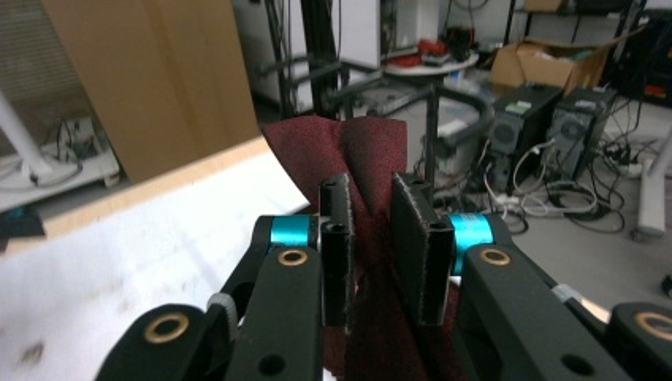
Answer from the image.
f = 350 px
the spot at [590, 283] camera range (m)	1.0
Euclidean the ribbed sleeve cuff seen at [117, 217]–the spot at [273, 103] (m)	no ribbed sleeve cuff in view
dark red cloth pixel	[349, 151]
